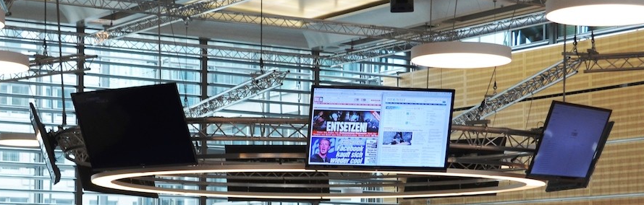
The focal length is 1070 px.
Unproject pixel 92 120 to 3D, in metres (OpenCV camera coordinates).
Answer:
(-2.34, 0.18, 10.90)

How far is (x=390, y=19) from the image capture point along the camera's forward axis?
25851 mm

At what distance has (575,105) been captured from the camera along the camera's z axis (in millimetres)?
11376

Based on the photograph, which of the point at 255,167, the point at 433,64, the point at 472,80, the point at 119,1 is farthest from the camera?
the point at 472,80

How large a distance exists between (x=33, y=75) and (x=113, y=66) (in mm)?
3888

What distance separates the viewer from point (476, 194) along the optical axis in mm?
14233

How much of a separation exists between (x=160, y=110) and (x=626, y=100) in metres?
15.5

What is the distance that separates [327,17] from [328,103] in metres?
16.3

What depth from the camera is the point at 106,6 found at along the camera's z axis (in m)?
22.9

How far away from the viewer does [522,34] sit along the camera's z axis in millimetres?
26690

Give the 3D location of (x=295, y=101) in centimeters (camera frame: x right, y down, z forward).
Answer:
(-72, -3, 2911)

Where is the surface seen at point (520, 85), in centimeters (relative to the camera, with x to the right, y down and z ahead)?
(454, -39, 2452)

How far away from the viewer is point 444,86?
28402 mm

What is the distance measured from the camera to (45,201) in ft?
83.6

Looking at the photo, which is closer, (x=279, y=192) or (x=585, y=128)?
(x=585, y=128)

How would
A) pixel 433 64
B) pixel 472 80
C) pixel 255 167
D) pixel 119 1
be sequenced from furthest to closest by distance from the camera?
pixel 472 80 → pixel 119 1 → pixel 433 64 → pixel 255 167

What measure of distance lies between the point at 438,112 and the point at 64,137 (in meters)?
4.55

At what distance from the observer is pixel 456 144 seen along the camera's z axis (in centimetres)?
1150

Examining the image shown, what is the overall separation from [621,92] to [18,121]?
13.9 m

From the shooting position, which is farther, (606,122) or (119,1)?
(119,1)

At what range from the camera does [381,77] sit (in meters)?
30.3

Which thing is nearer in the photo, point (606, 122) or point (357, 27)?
point (606, 122)

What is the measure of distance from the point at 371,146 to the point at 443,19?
595 inches
